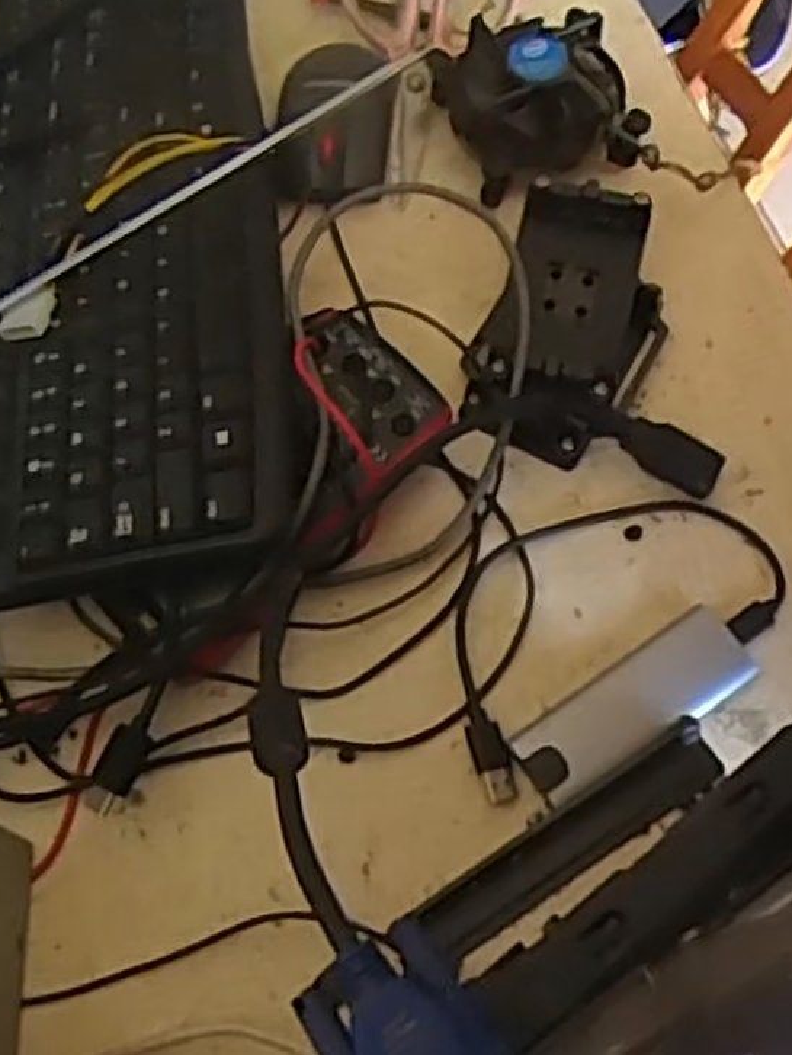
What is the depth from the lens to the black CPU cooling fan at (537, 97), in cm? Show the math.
Opposite edges: (478, 14), (555, 176)
Physical size across the line of sight: about 9.3 cm
Size in pixels = sqrt((555 - 478)^2 + (176 - 14)^2) = 179 px
Focal length: about 1150 px
Distance = focal length * physical size / size in pixels = 1150 * 9.3 / 179 = 59.7 cm
